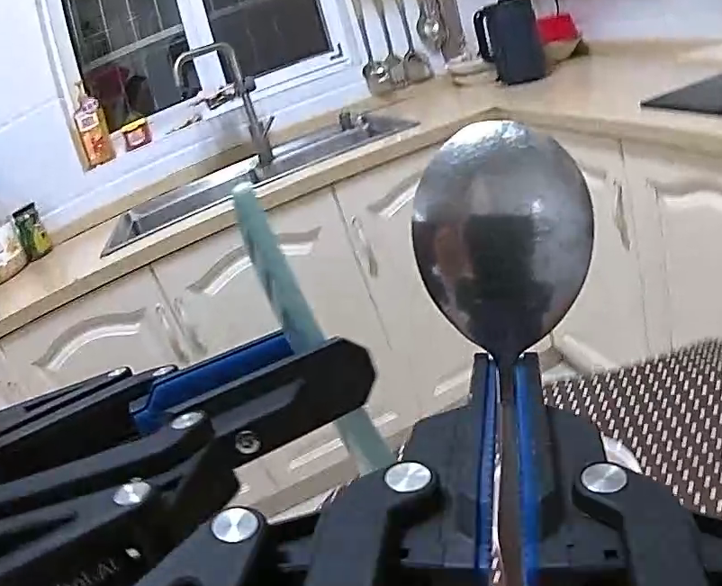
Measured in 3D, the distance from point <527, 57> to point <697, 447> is 4 ft.
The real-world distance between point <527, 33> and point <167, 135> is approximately 4 ft.
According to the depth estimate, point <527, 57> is 4 ft from the camera.
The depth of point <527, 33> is 4 ft.
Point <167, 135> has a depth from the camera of 5 ft.
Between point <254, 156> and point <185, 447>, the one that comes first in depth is point <185, 447>.
